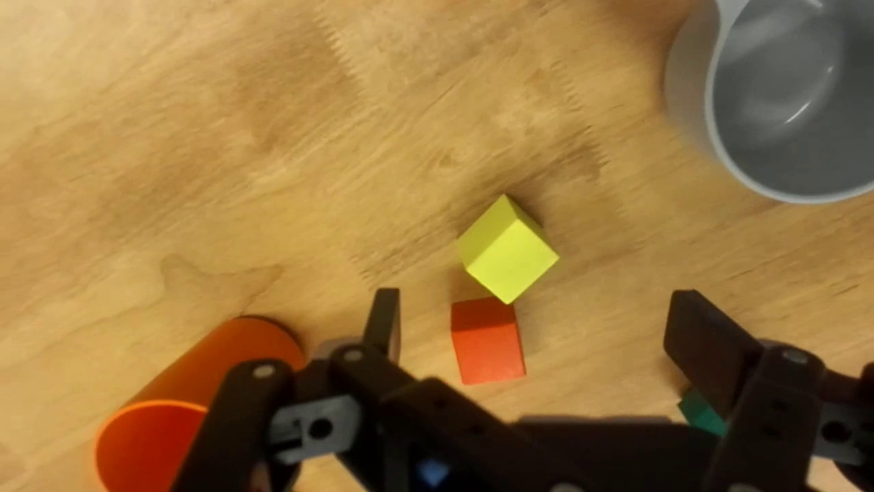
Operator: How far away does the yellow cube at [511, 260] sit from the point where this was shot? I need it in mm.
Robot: 222 mm
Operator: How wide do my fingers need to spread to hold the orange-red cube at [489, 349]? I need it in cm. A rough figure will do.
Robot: 3 cm
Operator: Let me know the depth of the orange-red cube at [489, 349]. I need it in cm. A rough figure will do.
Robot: 24 cm
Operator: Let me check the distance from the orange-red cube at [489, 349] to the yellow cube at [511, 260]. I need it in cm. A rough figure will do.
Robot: 5 cm
